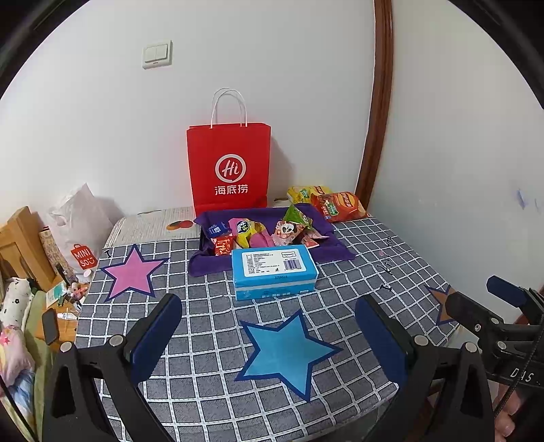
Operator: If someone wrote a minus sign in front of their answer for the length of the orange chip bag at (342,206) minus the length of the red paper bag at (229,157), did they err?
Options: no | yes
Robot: no
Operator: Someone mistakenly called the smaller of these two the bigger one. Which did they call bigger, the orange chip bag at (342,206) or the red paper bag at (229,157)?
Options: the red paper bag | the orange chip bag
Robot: the orange chip bag
